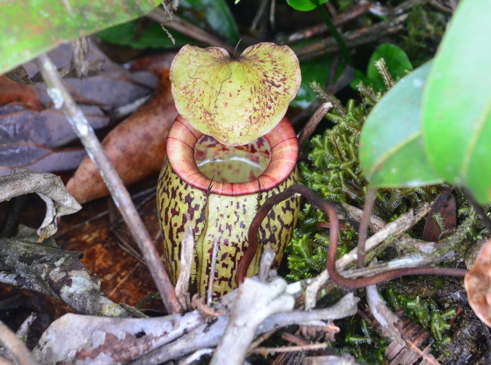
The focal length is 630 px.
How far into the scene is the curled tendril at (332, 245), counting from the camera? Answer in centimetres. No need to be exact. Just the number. 28
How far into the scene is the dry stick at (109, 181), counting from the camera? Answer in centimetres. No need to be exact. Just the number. 28
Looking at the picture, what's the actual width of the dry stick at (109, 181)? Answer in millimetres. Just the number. 7
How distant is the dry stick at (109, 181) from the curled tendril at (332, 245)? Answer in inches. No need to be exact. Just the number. 4
